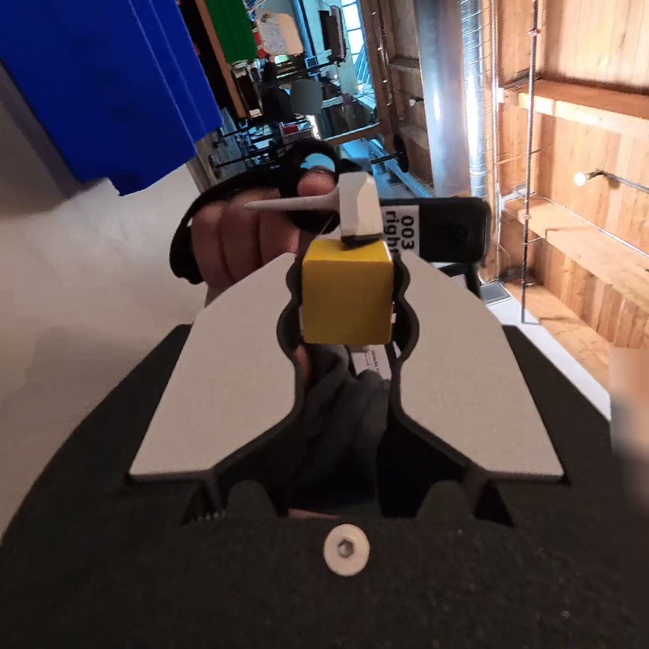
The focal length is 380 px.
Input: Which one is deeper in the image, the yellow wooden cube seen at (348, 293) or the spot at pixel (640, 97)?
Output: Measured from the camera, the farther of the spot at pixel (640, 97) and the yellow wooden cube seen at (348, 293) is the spot at pixel (640, 97).
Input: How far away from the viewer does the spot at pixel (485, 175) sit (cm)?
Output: Relative to the camera, the spot at pixel (485, 175) sits at a depth of 383.3 cm.
